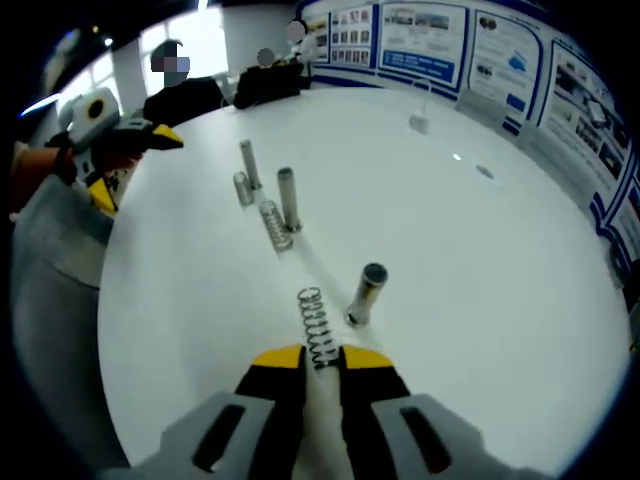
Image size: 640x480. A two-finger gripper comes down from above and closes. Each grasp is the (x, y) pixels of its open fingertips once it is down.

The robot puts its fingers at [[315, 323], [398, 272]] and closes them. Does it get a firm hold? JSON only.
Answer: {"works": true}

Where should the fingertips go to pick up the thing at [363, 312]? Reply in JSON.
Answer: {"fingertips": [[340, 317], [386, 287]]}

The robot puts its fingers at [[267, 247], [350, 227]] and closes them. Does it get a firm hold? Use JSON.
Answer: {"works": false, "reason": "misses"}

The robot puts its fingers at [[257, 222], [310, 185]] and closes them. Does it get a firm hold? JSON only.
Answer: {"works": true}

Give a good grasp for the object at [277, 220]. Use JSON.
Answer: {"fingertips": [[255, 217], [300, 183]]}

